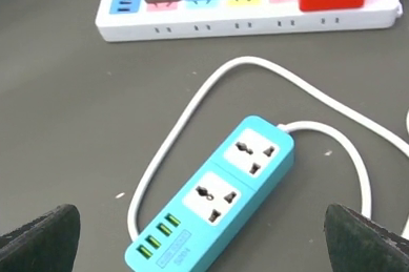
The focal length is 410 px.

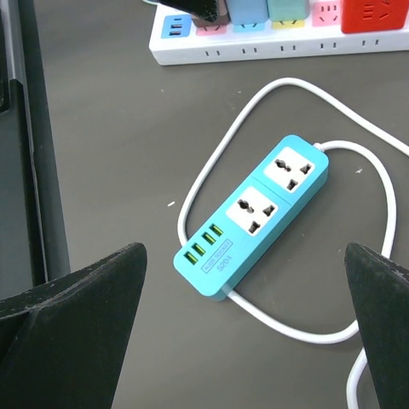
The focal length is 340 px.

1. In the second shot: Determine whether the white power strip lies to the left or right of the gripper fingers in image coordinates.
right
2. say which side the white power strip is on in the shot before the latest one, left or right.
left
